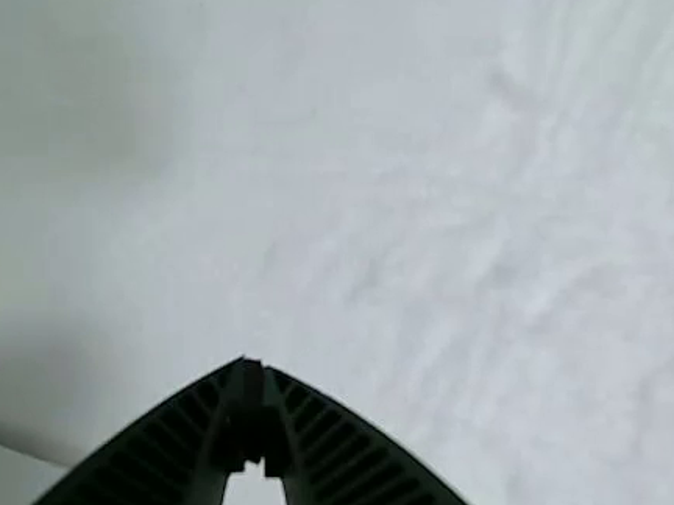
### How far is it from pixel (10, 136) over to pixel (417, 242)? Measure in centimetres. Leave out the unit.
9.6

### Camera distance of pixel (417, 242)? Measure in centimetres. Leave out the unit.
16.5

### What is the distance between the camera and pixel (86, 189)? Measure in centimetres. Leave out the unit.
16.1

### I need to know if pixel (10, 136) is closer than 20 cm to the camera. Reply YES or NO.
YES.

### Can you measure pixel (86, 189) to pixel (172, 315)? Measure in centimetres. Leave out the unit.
3.6

